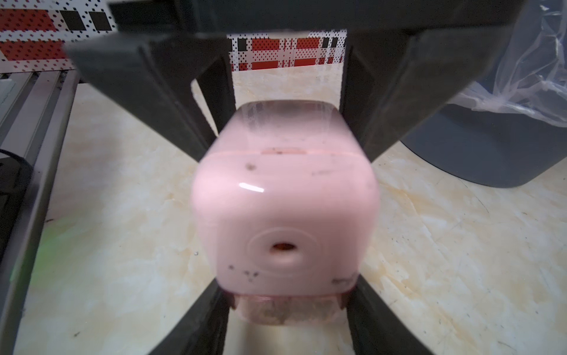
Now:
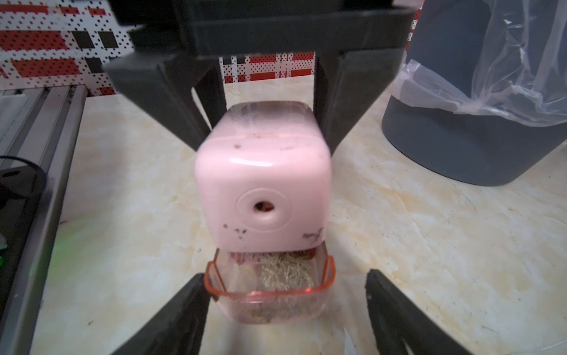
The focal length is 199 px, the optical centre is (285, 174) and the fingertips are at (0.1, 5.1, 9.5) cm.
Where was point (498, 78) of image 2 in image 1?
[527, 72]
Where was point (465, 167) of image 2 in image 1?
[478, 167]
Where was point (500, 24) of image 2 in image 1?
[535, 10]
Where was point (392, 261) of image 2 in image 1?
[402, 268]
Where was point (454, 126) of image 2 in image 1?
[468, 123]
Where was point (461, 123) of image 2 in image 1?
[476, 120]
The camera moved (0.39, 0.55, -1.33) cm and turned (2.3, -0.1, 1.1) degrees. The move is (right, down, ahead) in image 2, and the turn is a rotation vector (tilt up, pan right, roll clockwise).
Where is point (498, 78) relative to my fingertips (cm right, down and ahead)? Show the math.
In image 1: (527, 72)
Lens distortion: small
With the camera's turn undone = (527, 72) rotated by (-2.3, 0.1, -1.1) degrees = (521, 77)
Shift in x = 521 - 498 = 23 px
Pixels from centre = 521 - 285 = 236 px
Depth = (focal length * move right - pixels from centre * move ahead) / shift = (199 * 0.39 - 236 * (-1.33)) / 23 = (77.61 - (-313.88)) / 23 = 391.49 / 23 = 17.0 cm
Right of the camera ~ 18.3 cm
Down from the camera ~ -7.7 cm
Offset = (right, down, depth) - fingertips = (18.3, -7.7, 17.0) - (0.1, 5.1, 9.5) = (18.2, -12.8, 7.5) cm
Would the fingertips close on that exact spot? no
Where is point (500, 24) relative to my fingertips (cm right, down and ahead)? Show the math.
In image 1: (535, 10)
Lens distortion: small
With the camera's turn undone = (535, 10) rotated by (-2.3, 0.1, -1.1) degrees = (525, 18)
Shift in x = 525 - 500 = 25 px
Pixels from centre = 525 - 285 = 240 px
Depth = (focal length * move right - pixels from centre * move ahead) / shift = (199 * 0.39 - 240 * (-1.33)) / 25 = (77.61 - (-319.2)) / 25 = 396.81 / 25 = 15.9 cm
Right of the camera ~ 17.3 cm
Down from the camera ~ -11.3 cm
Offset = (right, down, depth) - fingertips = (17.3, -11.3, 15.9) - (0.1, 5.1, 9.5) = (17.2, -16.4, 6.4) cm
Would the fingertips close on that exact spot? no
